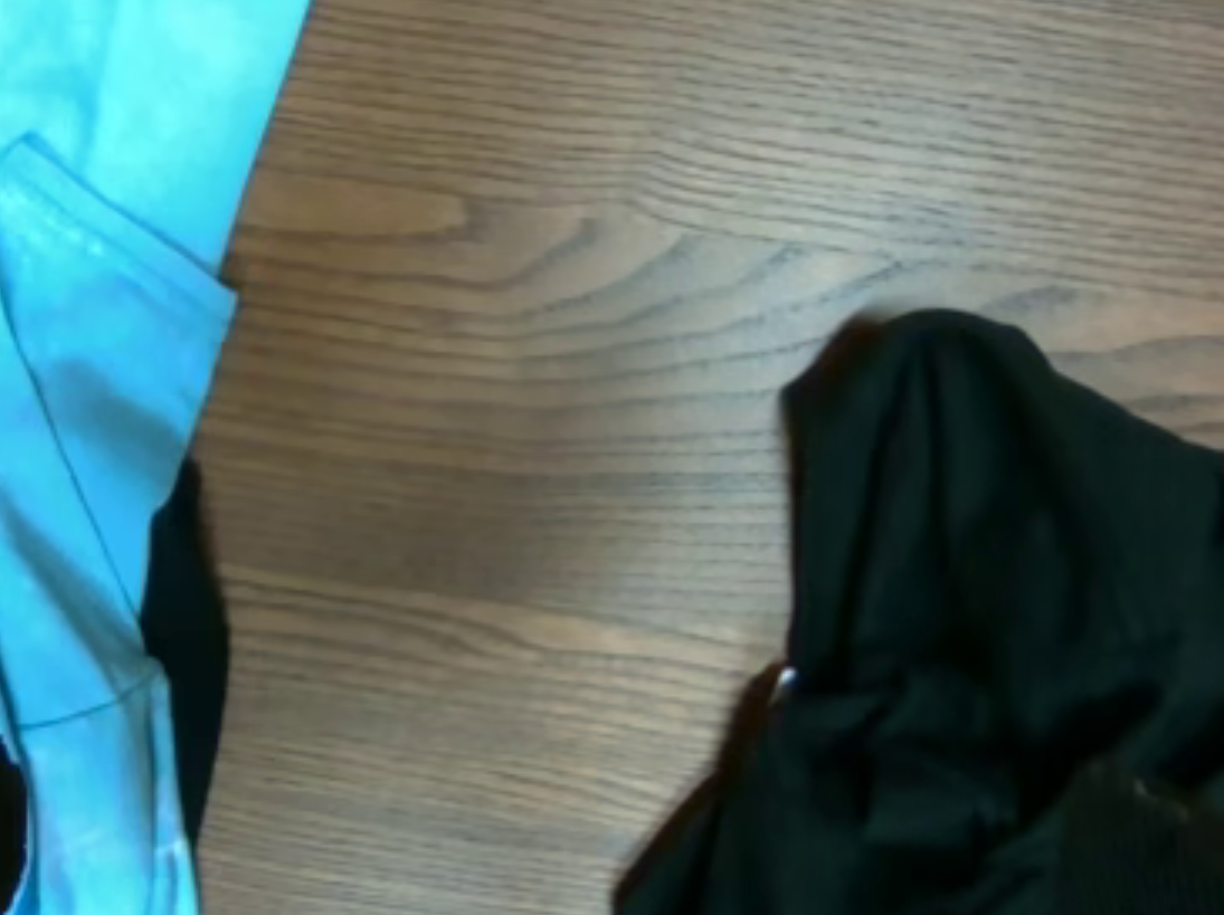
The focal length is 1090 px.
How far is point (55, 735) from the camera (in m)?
0.314
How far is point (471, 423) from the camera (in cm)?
33.7
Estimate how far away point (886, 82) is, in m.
0.326
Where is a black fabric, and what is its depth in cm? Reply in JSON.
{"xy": [182, 598], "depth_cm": 33.6}
